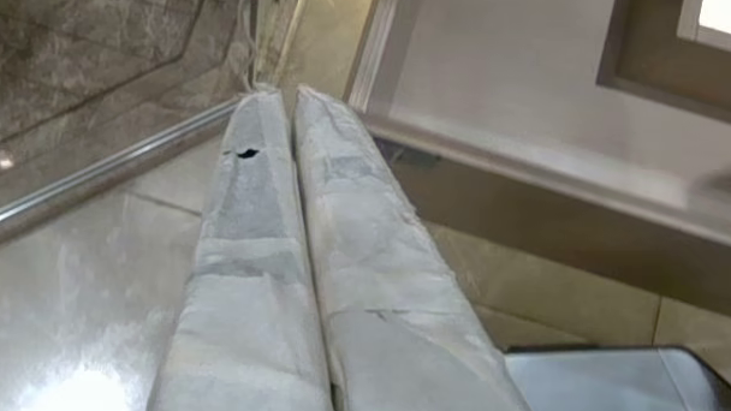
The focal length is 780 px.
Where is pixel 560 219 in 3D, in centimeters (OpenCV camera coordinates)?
(15.0, 0.9, 66.6)

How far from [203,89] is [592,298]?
1.794 ft

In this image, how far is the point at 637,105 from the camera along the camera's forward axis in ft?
2.739

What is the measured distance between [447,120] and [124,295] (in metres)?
0.437

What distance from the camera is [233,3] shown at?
1009 mm

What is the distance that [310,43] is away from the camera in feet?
3.368

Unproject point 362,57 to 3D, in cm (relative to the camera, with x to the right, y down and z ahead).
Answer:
(-0.5, -12.6, 66.4)

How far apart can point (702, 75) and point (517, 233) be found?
0.230 meters

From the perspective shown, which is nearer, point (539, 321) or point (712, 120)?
point (712, 120)

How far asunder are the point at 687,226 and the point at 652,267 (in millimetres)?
147

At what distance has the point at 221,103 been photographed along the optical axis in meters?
0.885

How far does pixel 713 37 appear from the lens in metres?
0.703

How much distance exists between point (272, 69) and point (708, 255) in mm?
542

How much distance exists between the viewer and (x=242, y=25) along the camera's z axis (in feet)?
2.981

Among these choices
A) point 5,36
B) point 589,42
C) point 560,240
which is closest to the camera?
point 560,240

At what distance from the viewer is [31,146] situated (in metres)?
0.916

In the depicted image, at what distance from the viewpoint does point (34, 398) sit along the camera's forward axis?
0.882 meters

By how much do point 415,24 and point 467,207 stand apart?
0.691ft

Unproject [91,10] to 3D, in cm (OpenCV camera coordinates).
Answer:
(-35.4, -25.4, 96.0)

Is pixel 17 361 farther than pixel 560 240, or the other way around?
pixel 17 361

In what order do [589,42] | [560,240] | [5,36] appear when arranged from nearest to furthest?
[560,240]
[589,42]
[5,36]

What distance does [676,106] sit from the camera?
841 mm

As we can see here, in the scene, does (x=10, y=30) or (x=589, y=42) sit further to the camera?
(x=10, y=30)
